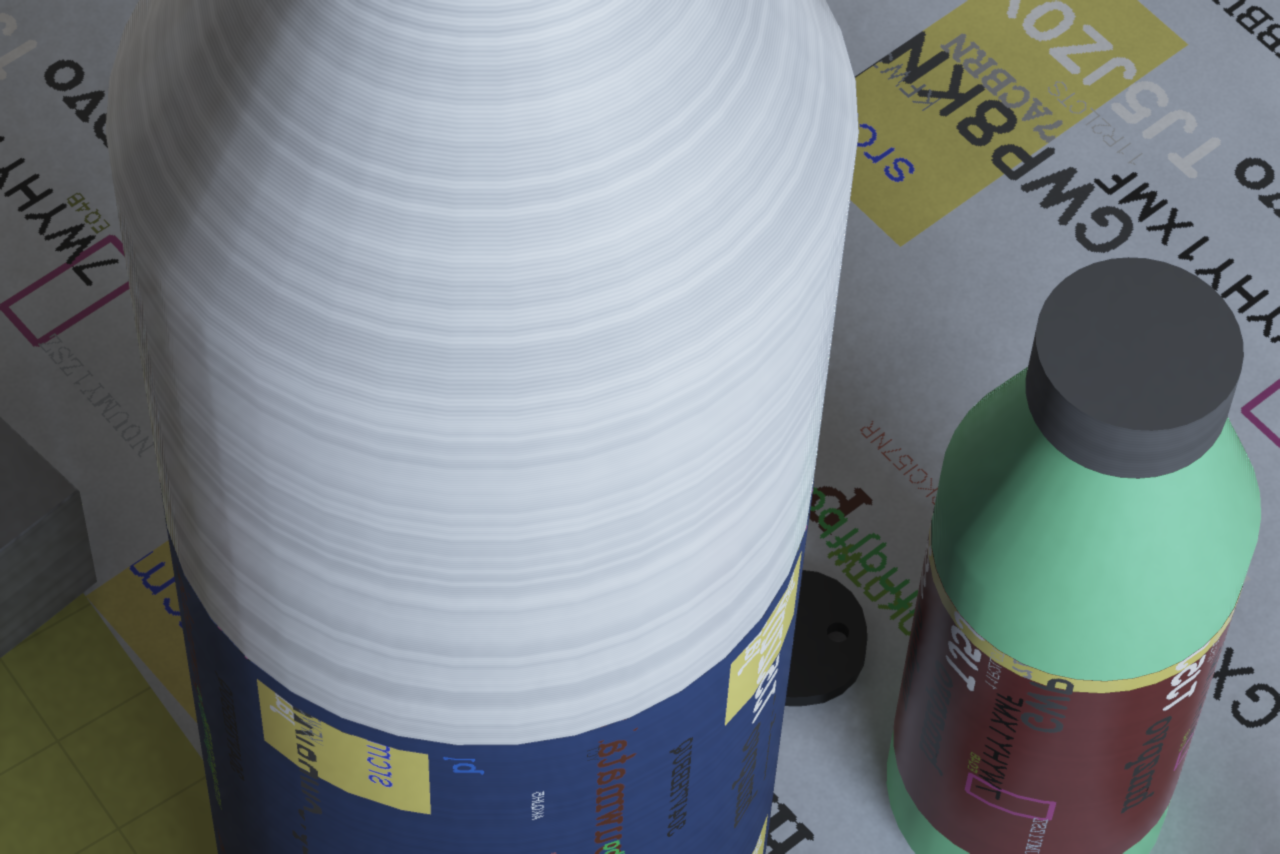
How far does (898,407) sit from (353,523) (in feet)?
0.887

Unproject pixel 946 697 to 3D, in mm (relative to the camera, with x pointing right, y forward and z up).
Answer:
(49, 591, -43)

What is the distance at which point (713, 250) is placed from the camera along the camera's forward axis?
40.8 cm

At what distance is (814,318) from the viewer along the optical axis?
17.09 inches

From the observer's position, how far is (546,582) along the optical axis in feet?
1.442

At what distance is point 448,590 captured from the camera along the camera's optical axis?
440 millimetres

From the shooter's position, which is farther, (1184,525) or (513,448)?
(1184,525)

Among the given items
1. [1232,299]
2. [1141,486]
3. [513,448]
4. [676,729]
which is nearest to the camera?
[513,448]

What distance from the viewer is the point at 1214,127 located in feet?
2.381

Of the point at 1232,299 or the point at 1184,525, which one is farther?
the point at 1232,299

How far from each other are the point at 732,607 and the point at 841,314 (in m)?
0.234

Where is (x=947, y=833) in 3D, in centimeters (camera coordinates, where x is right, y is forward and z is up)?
(5.2, 62.3, -6.9)

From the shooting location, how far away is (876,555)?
671 millimetres

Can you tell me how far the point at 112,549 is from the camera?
667 mm

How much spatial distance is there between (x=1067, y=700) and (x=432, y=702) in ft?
0.461

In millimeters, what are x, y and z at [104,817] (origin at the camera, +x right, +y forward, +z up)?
(-93, 637, -68)

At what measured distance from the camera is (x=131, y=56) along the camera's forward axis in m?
0.426

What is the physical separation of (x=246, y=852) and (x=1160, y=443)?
14.6cm

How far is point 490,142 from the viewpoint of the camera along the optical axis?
39.1 centimetres

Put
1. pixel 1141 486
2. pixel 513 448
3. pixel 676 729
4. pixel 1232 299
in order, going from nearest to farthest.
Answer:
pixel 513 448
pixel 676 729
pixel 1141 486
pixel 1232 299

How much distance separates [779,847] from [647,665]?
179 mm
